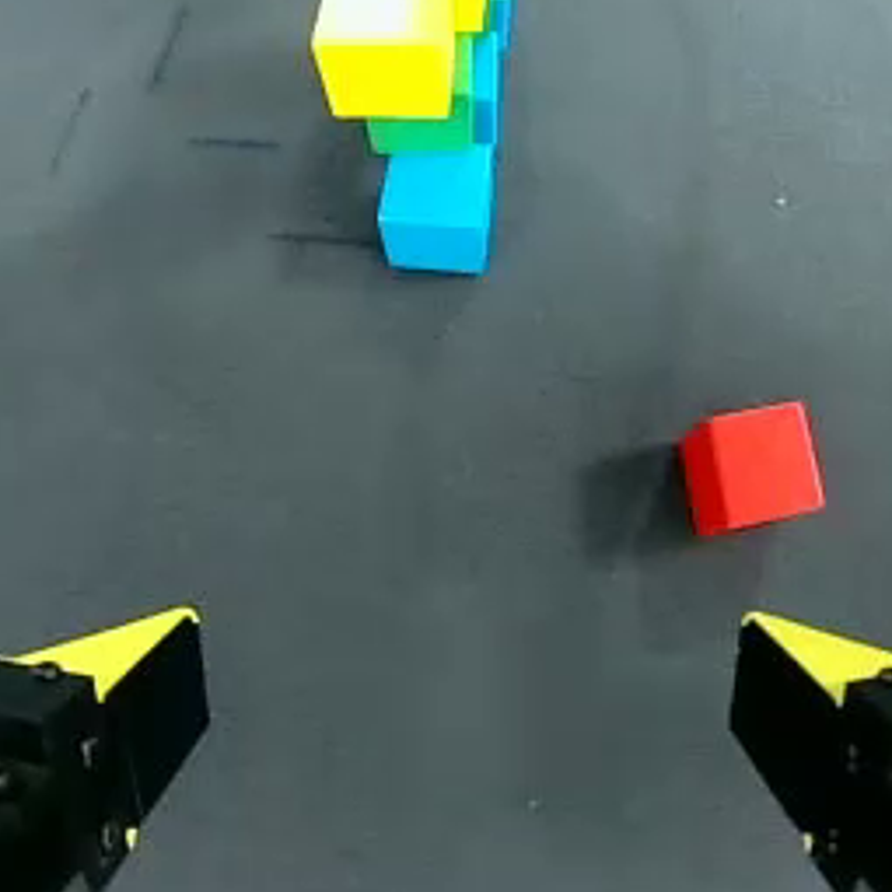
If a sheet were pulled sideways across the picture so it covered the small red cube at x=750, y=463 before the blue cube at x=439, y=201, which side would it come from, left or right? Right
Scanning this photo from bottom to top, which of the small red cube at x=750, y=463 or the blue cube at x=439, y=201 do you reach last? The blue cube
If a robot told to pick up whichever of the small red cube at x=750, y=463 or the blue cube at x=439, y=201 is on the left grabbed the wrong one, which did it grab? The small red cube
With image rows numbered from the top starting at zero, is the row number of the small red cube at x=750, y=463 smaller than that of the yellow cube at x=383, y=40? No
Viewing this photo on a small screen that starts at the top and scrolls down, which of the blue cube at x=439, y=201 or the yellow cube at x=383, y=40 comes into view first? The yellow cube
